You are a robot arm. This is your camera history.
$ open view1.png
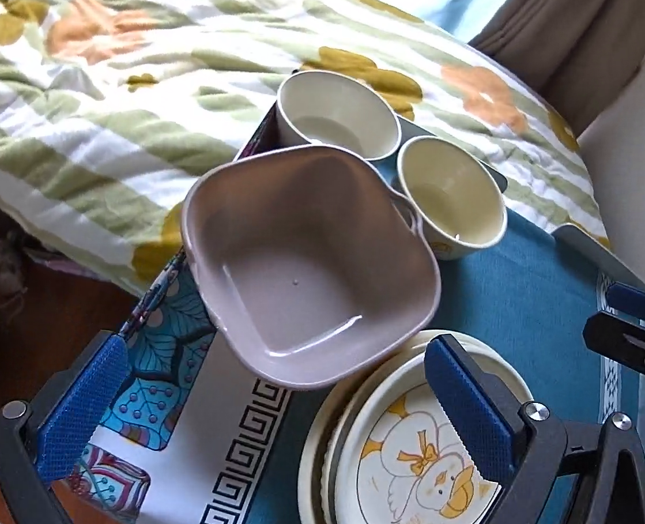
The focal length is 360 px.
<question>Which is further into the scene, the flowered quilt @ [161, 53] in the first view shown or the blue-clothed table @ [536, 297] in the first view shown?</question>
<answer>flowered quilt</answer>
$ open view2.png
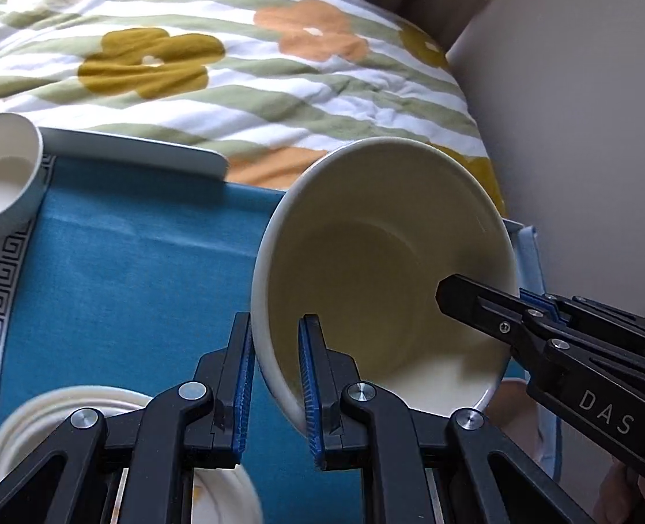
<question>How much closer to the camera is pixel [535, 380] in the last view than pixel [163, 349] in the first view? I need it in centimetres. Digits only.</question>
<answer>11.8</answer>
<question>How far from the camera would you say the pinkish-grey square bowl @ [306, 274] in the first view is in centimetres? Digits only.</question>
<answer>26.4</answer>
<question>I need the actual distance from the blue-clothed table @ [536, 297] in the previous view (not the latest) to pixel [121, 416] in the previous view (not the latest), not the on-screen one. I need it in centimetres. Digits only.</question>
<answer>39.7</answer>
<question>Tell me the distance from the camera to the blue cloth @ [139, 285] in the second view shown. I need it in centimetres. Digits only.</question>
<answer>25.0</answer>
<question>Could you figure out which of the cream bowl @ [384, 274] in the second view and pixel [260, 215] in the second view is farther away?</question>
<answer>pixel [260, 215] in the second view</answer>
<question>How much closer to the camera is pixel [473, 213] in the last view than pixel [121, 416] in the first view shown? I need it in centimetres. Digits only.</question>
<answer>4.0</answer>
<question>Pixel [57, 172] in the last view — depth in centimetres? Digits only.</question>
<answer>24.7</answer>
